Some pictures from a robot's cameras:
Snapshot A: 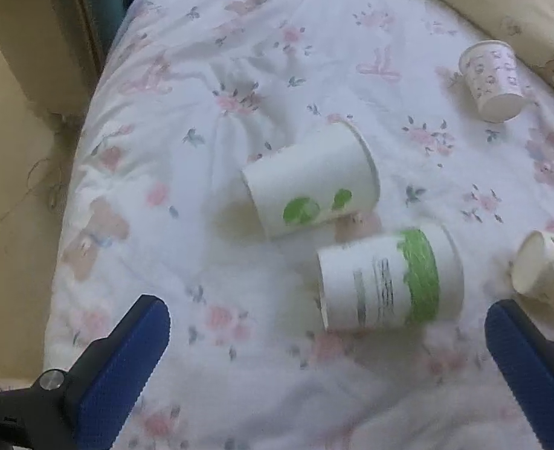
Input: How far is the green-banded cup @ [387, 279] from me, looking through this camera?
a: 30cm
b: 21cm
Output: b
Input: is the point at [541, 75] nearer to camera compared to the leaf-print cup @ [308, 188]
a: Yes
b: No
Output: b
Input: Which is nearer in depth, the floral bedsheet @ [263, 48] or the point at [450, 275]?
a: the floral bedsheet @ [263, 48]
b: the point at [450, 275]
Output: b
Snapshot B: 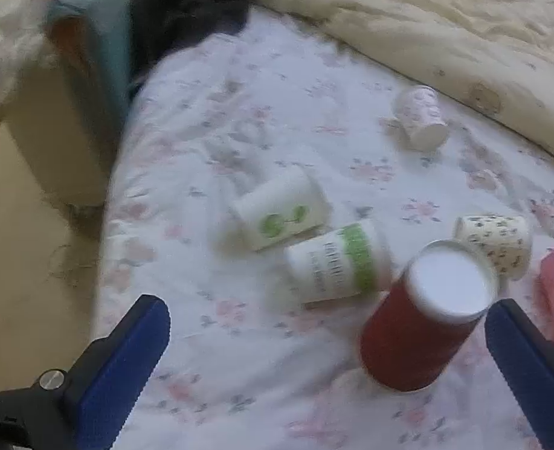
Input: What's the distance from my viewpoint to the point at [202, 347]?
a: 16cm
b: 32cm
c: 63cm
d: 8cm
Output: b
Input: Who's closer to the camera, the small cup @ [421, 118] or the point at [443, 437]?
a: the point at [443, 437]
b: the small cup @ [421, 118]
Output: a
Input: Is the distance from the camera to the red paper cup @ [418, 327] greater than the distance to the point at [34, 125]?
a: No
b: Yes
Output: a
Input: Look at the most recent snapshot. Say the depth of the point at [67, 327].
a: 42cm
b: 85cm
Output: b
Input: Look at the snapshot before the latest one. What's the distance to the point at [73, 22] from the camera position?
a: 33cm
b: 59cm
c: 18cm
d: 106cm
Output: a
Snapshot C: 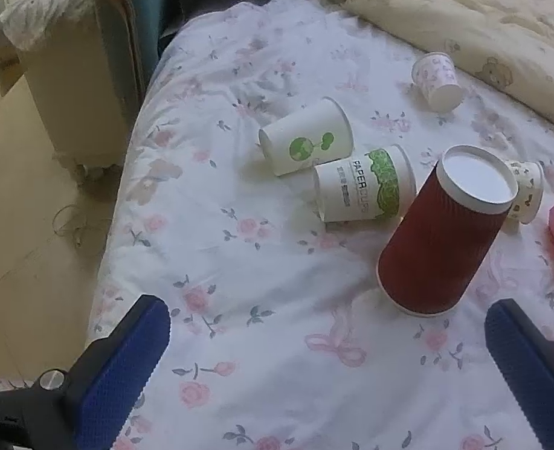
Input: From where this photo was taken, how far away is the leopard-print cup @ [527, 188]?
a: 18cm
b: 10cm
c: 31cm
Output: c
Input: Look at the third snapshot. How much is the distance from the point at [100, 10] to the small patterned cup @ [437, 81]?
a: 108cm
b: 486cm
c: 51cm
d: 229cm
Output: c
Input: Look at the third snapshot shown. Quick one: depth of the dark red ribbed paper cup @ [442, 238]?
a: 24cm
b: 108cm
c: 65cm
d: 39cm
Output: a
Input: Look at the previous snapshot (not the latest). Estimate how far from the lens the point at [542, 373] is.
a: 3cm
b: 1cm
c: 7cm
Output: c
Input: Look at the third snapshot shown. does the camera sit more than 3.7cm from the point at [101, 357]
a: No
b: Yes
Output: b
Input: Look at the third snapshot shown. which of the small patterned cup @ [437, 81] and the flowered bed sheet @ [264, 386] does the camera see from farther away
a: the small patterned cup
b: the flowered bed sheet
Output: a
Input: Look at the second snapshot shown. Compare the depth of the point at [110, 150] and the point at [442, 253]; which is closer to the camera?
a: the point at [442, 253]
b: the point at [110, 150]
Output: a
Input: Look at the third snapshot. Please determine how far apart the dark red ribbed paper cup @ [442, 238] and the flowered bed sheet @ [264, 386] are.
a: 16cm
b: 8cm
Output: a
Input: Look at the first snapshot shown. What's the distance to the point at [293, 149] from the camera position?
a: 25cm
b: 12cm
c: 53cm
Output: a
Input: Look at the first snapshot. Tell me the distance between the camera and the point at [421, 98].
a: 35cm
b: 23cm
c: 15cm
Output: a
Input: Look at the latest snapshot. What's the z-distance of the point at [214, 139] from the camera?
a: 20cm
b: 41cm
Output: b
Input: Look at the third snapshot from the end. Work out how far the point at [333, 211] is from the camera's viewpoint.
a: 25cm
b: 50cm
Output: a
